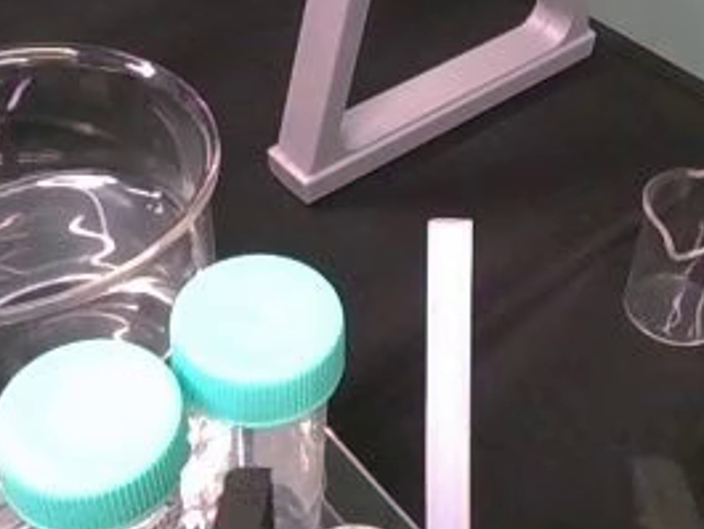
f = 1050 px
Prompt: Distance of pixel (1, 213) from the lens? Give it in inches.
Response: About 11.2 in.

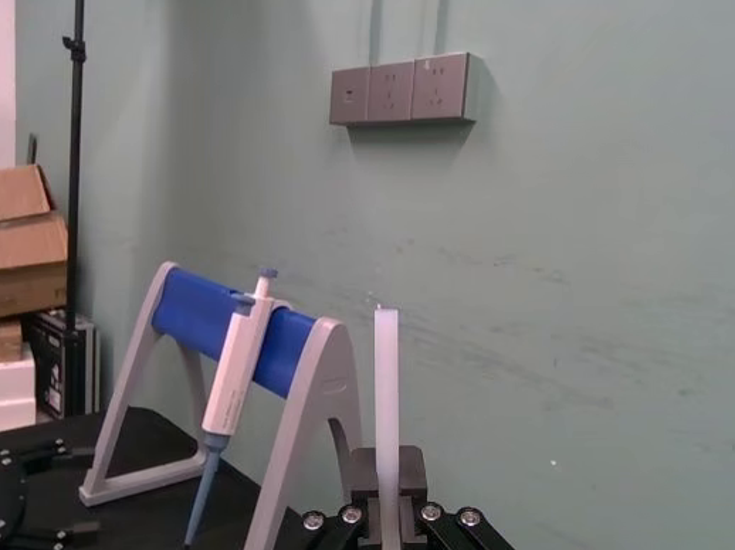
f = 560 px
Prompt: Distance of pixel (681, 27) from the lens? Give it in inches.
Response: About 23.6 in.

